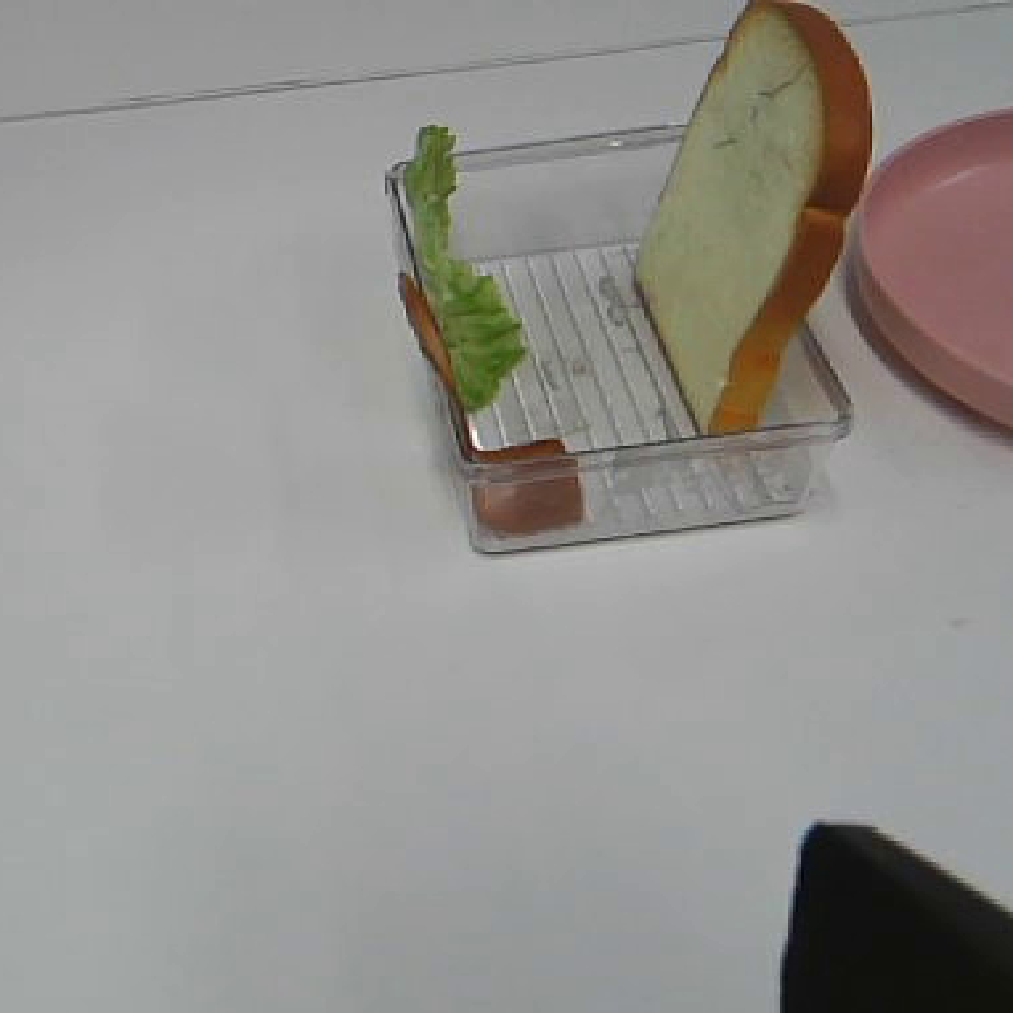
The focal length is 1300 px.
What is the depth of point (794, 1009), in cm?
12.0
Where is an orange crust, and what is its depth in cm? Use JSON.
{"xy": [847, 118], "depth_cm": 41.4}
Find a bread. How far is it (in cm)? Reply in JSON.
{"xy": [741, 245], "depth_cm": 46.7}
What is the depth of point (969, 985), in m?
0.092
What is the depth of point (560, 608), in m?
0.456
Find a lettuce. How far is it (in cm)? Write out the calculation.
Position in the image: (476, 324)
Edges: (421, 130), (497, 390)
Size in pixels = √((497 - 421)² + (390 - 130)²) = 271 px
Real size ≈ 10.5 cm
Distance = focal length · real size / size in pixels = 1300 · 10.5 / 271 = 50.4 cm
